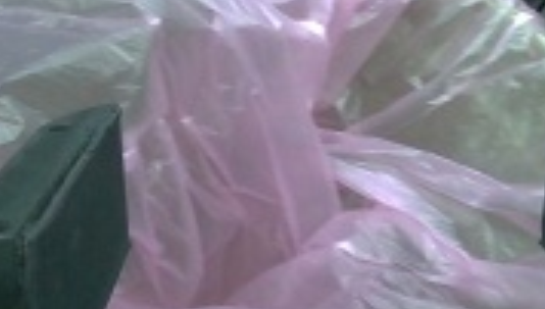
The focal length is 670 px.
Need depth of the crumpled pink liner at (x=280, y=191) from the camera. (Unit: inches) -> 6.8 in.
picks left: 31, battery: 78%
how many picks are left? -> There are 31 picks left.
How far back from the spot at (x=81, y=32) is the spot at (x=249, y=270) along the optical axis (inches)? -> 1.1 in.
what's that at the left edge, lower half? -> dark blocky piece, likely a gripper finger
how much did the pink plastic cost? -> Can't tell its price from a photo.
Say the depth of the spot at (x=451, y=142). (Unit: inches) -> 7.8 in.
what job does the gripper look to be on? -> Probably handling thin plastic bags
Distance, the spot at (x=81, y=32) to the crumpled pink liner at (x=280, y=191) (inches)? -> 2.5 in.
